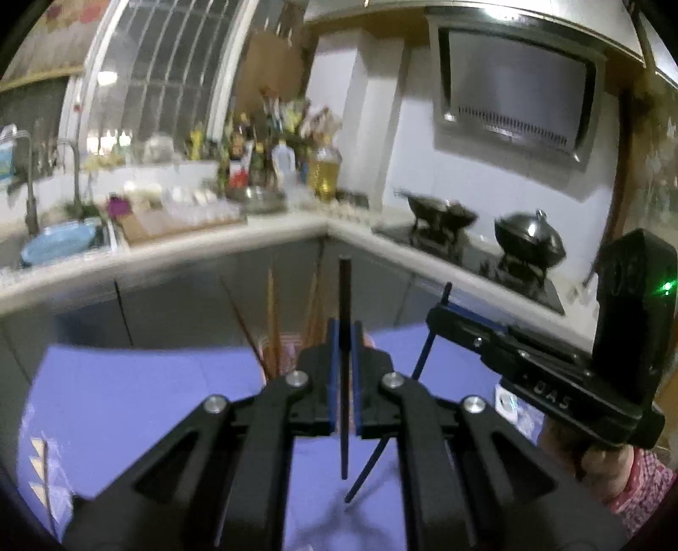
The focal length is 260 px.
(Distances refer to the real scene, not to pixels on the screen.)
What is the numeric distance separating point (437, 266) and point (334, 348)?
2.395 feet

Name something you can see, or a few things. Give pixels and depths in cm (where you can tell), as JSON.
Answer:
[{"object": "purple table", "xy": [127, 403]}, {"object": "oil jug", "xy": [324, 172], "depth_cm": 112.1}, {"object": "dark chopstick", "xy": [344, 297], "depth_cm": 11.1}, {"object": "blue bowl", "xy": [59, 242]}, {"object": "kitchen counter", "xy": [191, 246], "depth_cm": 57.0}]

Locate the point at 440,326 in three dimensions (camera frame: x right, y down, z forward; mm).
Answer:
(63, 37, 157)

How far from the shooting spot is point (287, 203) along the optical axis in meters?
1.043

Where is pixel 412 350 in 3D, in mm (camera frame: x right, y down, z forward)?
(160, 189, 570)

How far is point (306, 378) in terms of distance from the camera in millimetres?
85

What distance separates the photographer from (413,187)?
1293mm

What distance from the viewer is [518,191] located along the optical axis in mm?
992

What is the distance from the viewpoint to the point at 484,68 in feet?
2.409

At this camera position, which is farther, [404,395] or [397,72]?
[397,72]

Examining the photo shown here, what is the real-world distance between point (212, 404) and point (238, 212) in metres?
0.795

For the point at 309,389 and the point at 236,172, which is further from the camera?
the point at 236,172

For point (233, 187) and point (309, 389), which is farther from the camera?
point (233, 187)

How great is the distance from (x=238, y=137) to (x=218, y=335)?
2.996ft

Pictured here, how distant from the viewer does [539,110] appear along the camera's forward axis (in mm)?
706

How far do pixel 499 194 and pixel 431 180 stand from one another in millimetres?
361

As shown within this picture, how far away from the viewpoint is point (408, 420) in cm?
6.3

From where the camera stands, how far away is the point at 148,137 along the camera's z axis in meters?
0.794
